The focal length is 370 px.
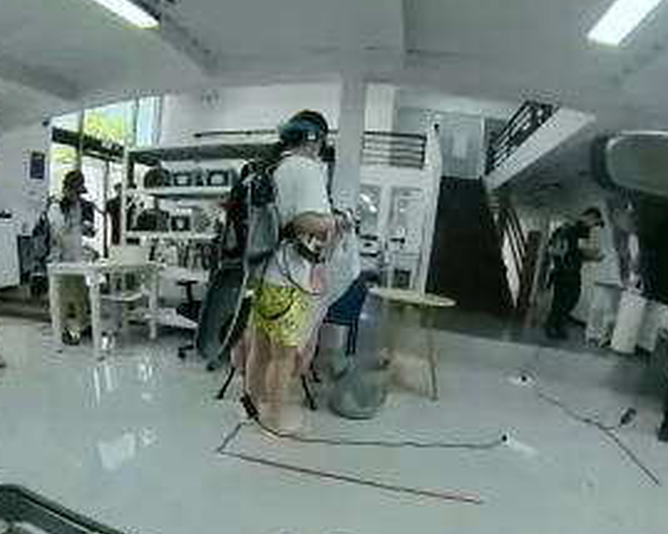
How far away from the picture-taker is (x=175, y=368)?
2.640 m

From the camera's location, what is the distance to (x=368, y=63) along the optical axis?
11.765 ft

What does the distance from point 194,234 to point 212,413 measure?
78.20 inches

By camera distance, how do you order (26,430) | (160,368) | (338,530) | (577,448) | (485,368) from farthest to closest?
1. (485,368)
2. (160,368)
3. (577,448)
4. (26,430)
5. (338,530)

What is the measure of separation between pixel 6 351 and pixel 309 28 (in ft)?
12.858

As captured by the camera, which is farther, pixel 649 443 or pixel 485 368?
pixel 485 368

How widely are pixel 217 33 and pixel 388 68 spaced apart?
1.601m

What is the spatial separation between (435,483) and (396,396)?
3.243 feet

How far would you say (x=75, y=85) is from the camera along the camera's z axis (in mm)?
3961

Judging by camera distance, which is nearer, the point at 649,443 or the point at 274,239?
the point at 274,239

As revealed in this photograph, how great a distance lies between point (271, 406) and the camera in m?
1.843

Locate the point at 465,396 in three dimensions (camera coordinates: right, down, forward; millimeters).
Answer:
(1000, 931, 2602)

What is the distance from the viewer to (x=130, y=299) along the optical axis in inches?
124.99

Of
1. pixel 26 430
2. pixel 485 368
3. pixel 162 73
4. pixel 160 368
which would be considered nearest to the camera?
pixel 26 430

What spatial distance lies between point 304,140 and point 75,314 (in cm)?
299.0

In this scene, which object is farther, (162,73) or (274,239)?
(162,73)

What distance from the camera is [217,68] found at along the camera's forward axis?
3.809m

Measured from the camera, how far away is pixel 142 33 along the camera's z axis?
307.3 cm

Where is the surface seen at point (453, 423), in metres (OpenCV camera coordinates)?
(0.763, 0.952, 2.145)

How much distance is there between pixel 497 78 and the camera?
341.3 centimetres

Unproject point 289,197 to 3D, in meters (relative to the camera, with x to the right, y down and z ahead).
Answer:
(-0.196, -0.312, 1.693)

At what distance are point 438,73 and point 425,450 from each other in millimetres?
3344

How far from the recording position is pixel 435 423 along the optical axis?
7.023 ft
